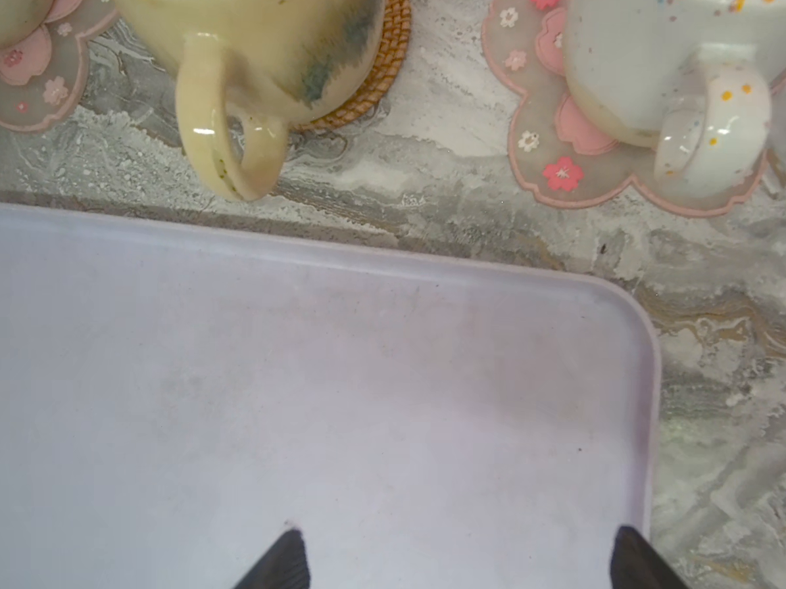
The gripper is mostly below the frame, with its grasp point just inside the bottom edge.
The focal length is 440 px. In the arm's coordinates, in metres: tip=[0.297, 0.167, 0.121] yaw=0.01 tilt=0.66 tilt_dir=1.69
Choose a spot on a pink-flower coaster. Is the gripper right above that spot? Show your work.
Pink-flower coaster: at (572, 165)
Where the gripper would land: (475, 474)
Offset right in the picture ≈ 0.047 m
Offset up in the picture ≈ 0.136 m
Picture right, in the arm's axes = (cos(yaw), sin(yaw)) = (cos(0.01), sin(0.01)) = (1.000, 0.010)
Picture up, in the arm's axes = (-sin(yaw), cos(yaw)) = (-0.010, 1.000)
Move = offset right × picture right + offset up × picture up = 0.047 × (1.000, 0.010) + 0.136 × (-0.010, 1.000) = (0.046, 0.136) m
New position = tip + move = (0.297, 0.167) + (0.046, 0.136) = (0.343, 0.303) m
Distance to move = √(0.046² + 0.136²) = 0.144 m
Lined up (within 0.02 m)? 0.144 ≥ 0.02, so no
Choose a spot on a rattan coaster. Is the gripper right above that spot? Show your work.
Rattan coaster: at (396, 27)
Where the gripper would land: (475, 474)
Offset right in the picture ≈ -0.040 m
Offset up in the picture ≈ 0.207 m
Picture right, in the arm's axes = (cos(yaw), sin(yaw)) = (cos(0.01), sin(0.01)) = (1.000, 0.010)
Picture up, in the arm's axes = (-sin(yaw), cos(yaw)) = (-0.010, 1.000)
Move = offset right × picture right + offset up × picture up = -0.040 × (1.000, 0.010) + 0.207 × (-0.010, 1.000) = (-0.042, 0.207) m
New position = tip + move = (0.297, 0.167) + (-0.042, 0.207) = (0.255, 0.374) m
Distance to move = √((-0.042)² + 0.207²) = 0.211 m
Lined up (within 0.02 m)? 0.211 ≥ 0.02, so no
